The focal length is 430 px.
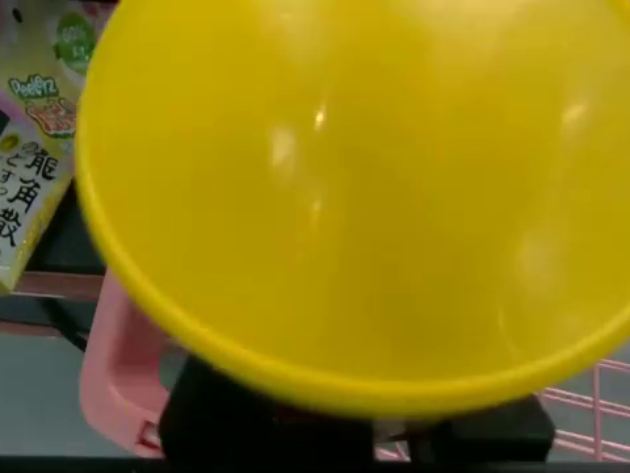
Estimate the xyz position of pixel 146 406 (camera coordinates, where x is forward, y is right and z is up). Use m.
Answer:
(0.134, -0.054, -0.054)

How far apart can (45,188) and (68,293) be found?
11.1 cm

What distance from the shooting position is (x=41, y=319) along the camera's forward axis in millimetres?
874

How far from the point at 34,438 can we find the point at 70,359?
18.3 cm

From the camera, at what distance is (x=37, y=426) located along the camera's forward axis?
894 millimetres

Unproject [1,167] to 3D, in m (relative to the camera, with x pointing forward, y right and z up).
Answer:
(0.437, -0.332, 0.073)

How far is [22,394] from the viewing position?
0.916 metres

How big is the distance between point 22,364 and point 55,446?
0.195 meters

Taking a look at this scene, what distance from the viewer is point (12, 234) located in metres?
0.411

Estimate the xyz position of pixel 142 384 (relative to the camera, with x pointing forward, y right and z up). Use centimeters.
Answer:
(14.4, -5.9, -5.0)

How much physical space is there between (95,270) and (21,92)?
187 millimetres

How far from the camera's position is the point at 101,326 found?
141mm

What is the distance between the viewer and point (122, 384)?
13.8 cm

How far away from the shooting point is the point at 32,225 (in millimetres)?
409

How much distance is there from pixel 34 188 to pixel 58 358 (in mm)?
640

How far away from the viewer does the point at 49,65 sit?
0.257m

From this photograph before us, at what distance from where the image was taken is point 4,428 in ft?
2.998
